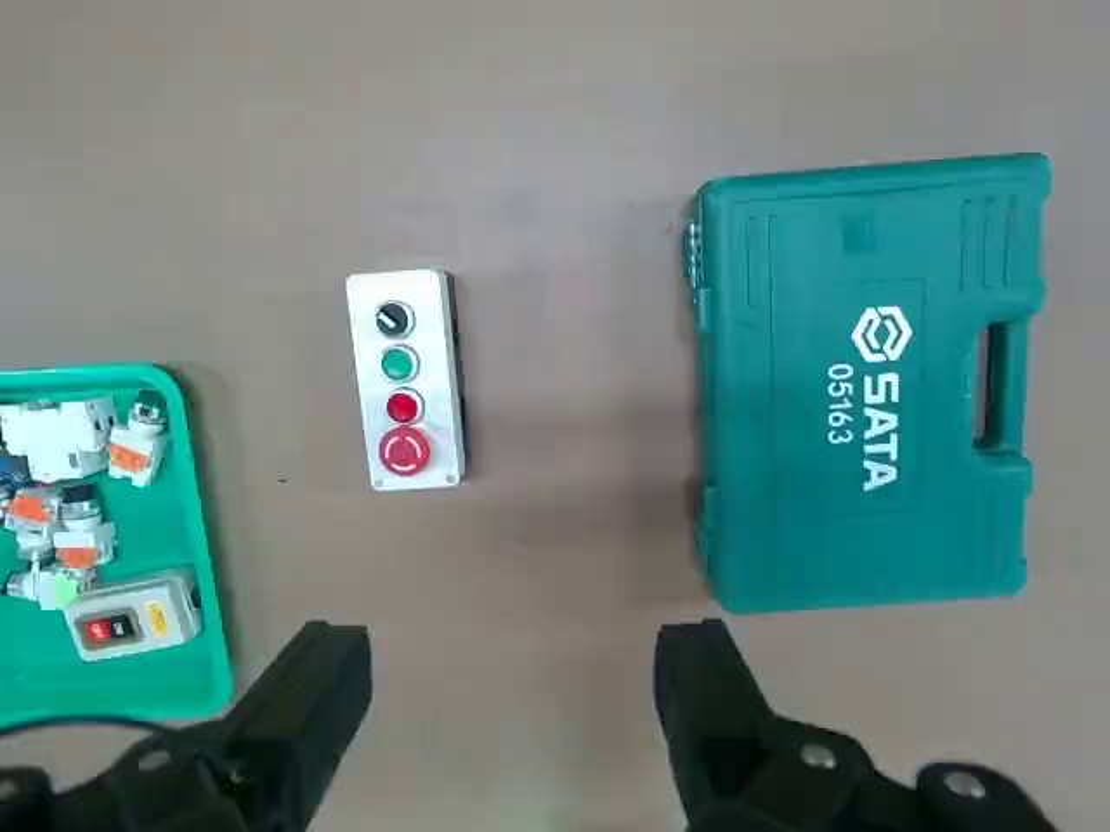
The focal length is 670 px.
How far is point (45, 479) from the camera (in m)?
0.568
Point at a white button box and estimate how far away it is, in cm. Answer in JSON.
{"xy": [403, 380], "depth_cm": 50.8}
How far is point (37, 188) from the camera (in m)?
0.557
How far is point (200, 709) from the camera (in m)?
0.637
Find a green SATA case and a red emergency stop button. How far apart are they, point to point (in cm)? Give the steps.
Green SATA case: pixel (868, 383), depth ≈ 50.9 cm
Red emergency stop button: pixel (403, 451), depth ≈ 50.7 cm
Gap in the image plane ≈ 35.6 cm
Depth gap = 50.9 − 50.7 = 0.2 cm
Distance = √(gap in the image plane² + depth gap²) = √(35.6² + 0.2²) = 35.6 cm
